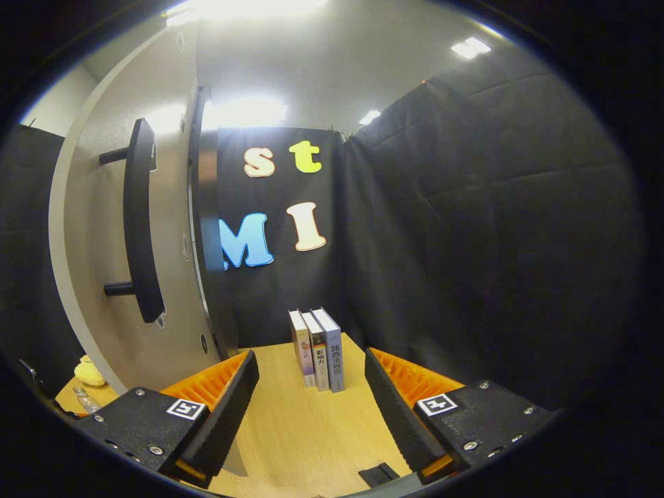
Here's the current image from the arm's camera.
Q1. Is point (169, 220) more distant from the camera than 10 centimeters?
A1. Yes

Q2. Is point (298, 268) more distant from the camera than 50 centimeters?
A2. Yes

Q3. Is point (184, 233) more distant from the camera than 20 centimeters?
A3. Yes

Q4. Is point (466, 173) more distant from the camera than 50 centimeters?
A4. Yes

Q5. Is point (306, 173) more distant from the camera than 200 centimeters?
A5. No

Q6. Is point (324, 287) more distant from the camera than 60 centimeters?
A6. Yes

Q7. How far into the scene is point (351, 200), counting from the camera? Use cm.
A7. About 126.7 centimeters

